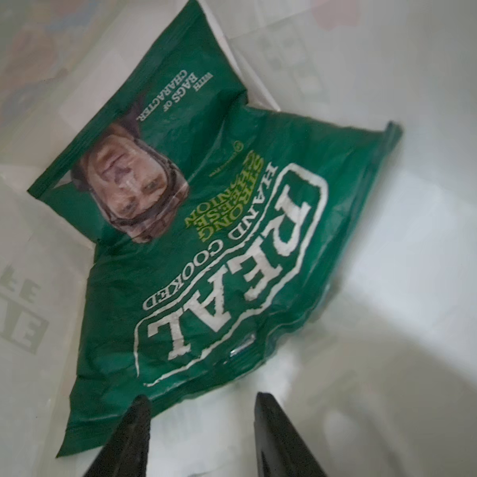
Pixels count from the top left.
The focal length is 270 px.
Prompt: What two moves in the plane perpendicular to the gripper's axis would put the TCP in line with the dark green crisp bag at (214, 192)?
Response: 0.006 m right and 0.035 m up

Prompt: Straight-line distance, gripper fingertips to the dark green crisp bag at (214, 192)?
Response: 0.139 m

